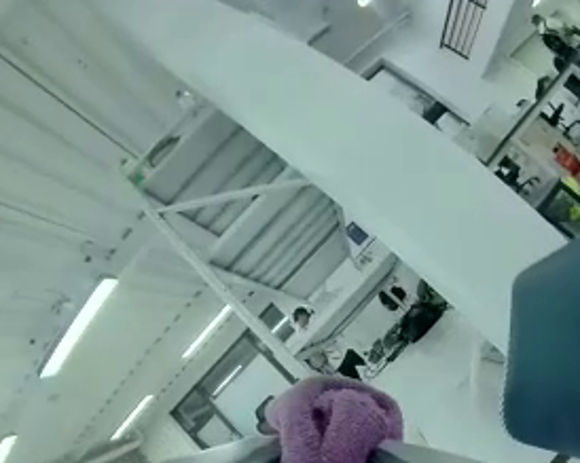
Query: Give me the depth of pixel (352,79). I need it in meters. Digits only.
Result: 0.760
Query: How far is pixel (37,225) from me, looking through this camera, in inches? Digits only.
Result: 77.4
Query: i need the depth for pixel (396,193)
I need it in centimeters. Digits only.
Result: 67.7
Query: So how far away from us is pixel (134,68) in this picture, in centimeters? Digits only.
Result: 183.8
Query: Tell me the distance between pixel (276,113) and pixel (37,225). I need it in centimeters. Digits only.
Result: 208.1
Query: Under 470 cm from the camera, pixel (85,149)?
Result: yep
